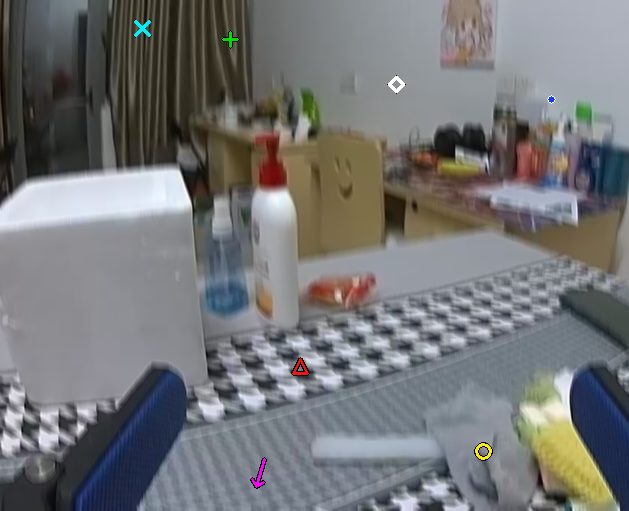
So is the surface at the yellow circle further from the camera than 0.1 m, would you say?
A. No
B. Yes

B

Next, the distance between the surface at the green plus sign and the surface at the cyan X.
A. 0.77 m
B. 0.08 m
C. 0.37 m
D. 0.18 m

A

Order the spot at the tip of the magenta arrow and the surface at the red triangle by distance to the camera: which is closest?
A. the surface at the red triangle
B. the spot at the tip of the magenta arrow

B

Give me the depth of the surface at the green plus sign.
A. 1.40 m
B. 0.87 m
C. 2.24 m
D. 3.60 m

D

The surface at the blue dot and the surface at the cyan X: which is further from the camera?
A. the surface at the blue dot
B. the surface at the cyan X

B

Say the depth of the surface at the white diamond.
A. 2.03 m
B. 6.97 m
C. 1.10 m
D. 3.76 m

A

